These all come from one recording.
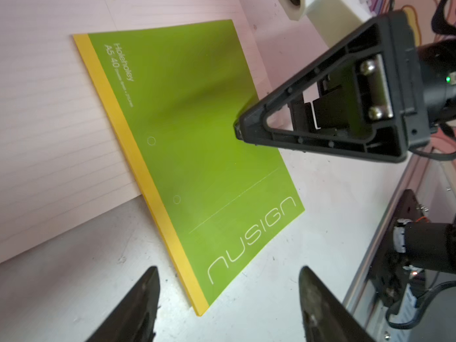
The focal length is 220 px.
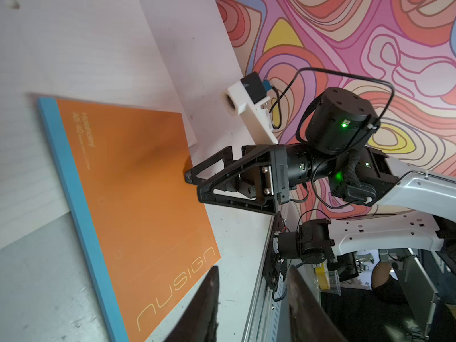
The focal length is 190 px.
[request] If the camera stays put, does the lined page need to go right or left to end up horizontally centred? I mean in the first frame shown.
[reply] right
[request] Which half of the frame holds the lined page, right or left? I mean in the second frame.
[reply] left
